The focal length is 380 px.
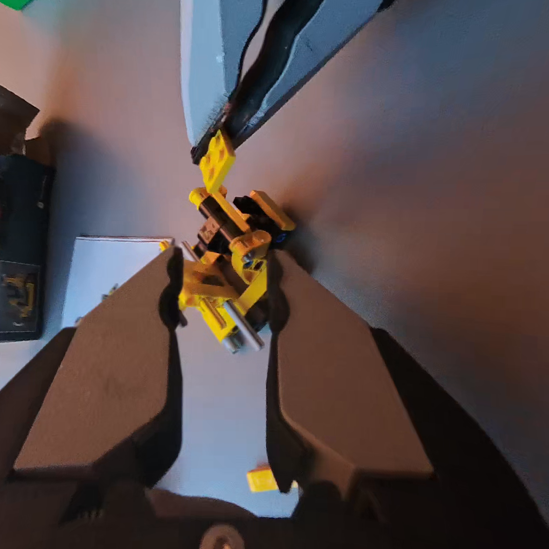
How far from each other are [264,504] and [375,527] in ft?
0.441

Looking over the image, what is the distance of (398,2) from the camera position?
16.2 cm

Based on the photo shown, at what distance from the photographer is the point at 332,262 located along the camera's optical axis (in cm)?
16.3

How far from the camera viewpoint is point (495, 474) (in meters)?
0.067

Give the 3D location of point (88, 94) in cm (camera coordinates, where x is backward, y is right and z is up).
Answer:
(-27.6, -14.5, 13.7)

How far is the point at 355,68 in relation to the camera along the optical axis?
0.168 meters

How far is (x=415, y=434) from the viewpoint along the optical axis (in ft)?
0.235

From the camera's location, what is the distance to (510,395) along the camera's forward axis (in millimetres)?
129

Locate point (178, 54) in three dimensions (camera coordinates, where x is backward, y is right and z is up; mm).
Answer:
(-226, -60, 133)

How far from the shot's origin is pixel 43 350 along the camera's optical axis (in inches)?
3.15

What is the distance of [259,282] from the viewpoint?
0.157 metres

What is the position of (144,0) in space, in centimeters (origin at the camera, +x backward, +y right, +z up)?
(-25.0, -9.0, 18.4)

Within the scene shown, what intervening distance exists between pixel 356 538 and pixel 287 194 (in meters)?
0.146

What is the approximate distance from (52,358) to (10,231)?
239mm

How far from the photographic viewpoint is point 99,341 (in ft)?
0.276
